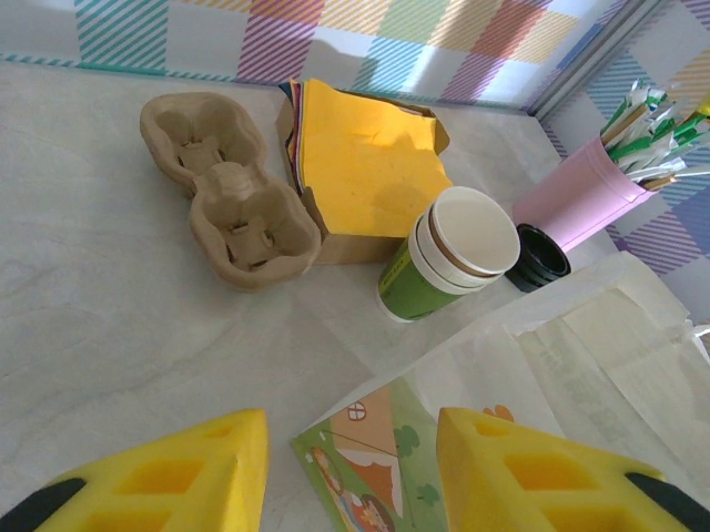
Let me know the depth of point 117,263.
Roughly 38.3cm.
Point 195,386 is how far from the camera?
Its depth is about 35.9cm.
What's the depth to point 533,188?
Somewhere near 63.6cm.
